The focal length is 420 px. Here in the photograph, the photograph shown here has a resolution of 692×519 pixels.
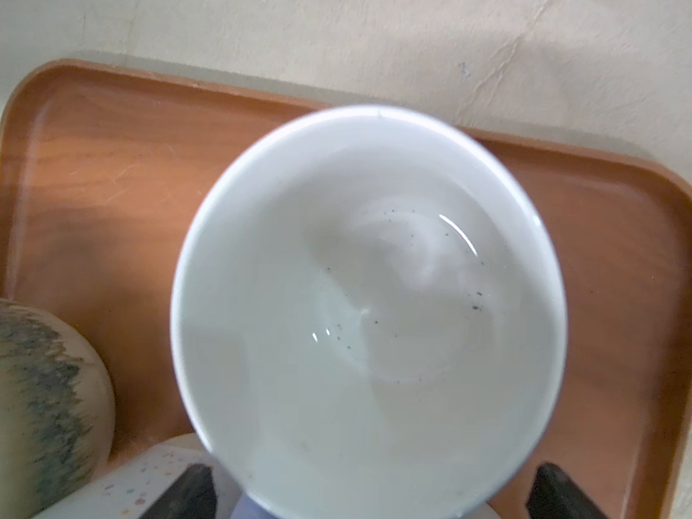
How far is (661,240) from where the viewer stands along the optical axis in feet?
0.487

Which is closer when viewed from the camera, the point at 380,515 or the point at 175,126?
the point at 380,515

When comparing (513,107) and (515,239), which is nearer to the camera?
(515,239)

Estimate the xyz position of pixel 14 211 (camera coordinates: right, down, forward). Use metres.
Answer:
(-0.163, -0.022, 0.220)

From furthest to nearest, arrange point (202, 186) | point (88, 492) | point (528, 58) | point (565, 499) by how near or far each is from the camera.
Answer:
point (202, 186), point (528, 58), point (88, 492), point (565, 499)

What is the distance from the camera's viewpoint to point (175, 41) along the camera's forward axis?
8.02 inches

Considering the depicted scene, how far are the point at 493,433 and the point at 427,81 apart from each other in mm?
133

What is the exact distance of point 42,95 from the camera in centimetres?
21.3

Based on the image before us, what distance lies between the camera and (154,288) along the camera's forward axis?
204 mm

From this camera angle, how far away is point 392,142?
0.312 feet

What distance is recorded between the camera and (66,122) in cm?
21.5

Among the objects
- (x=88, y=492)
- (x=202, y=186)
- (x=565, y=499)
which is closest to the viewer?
(x=565, y=499)

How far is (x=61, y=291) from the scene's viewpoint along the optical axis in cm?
21.7

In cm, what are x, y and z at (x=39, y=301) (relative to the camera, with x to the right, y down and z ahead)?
(-15.0, 1.9, 22.0)

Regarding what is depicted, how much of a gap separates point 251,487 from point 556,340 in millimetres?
72

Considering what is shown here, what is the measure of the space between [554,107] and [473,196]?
97 mm

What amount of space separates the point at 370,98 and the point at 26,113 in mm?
168

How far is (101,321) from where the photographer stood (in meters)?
0.211

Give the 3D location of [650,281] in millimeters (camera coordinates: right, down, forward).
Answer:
(113, 8, 150)

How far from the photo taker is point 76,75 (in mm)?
206

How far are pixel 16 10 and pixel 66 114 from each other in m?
0.063

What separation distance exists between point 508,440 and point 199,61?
0.195m

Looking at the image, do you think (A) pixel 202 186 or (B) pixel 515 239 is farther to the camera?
(A) pixel 202 186
